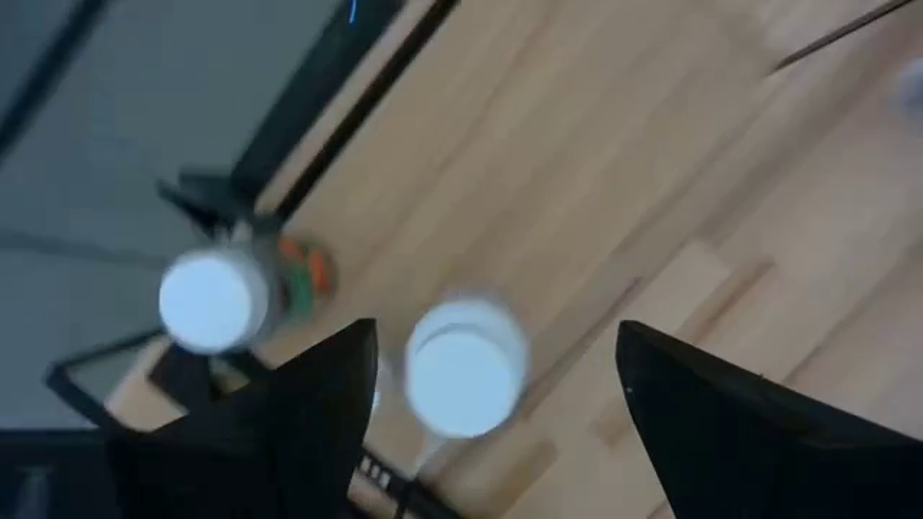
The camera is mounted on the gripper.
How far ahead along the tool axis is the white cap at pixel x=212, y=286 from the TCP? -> Around 11.4 cm forward.
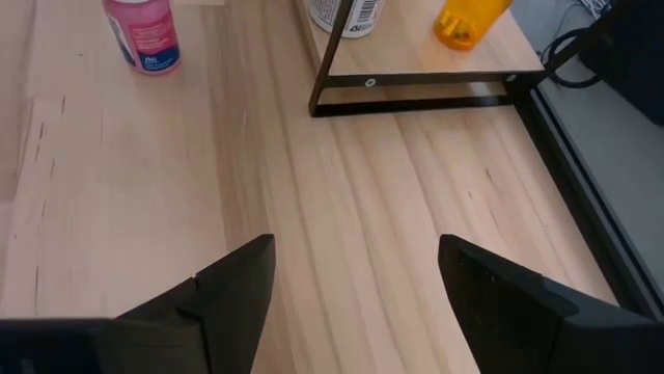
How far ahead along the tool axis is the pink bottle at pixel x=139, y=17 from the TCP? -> Around 13.1 cm forward.
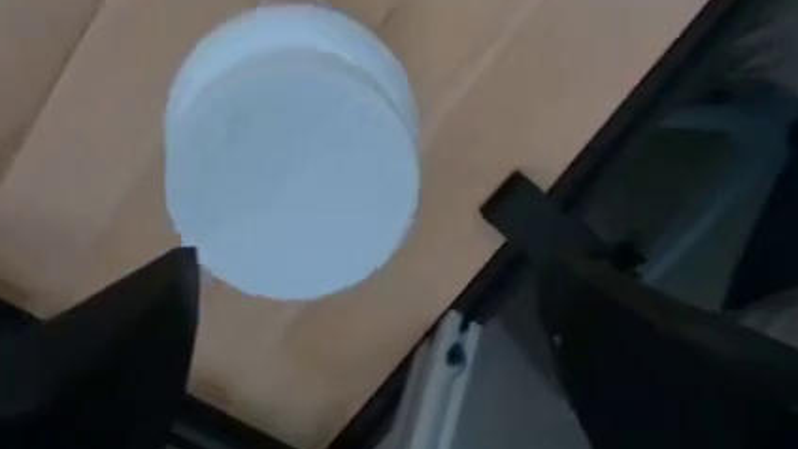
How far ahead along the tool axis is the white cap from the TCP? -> Around 2.8 cm forward.
